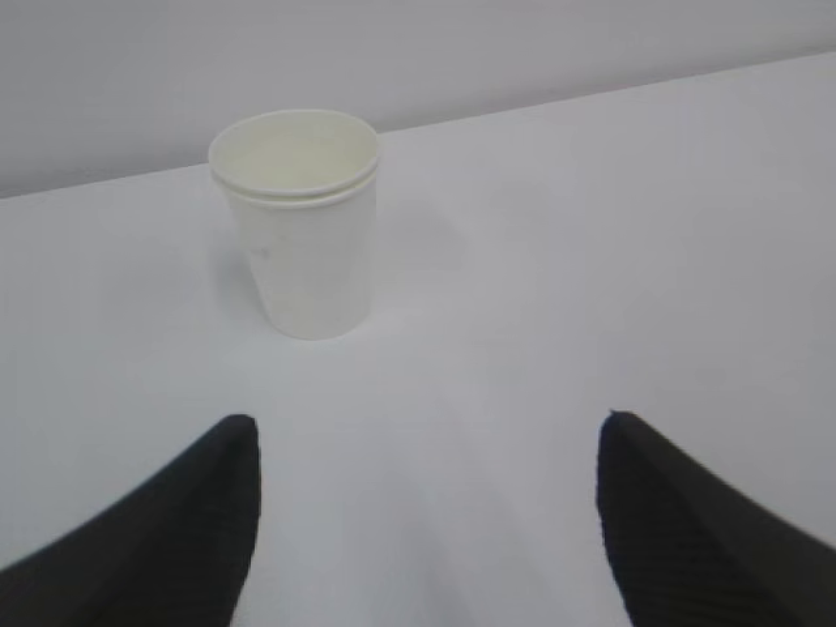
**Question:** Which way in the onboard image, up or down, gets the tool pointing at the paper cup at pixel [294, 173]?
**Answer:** up

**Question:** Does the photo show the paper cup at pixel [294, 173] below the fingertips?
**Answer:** no

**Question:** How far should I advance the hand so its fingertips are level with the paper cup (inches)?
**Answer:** 7.8

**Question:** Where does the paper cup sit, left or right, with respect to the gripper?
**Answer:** left

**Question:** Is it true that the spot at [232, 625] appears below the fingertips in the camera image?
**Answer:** yes

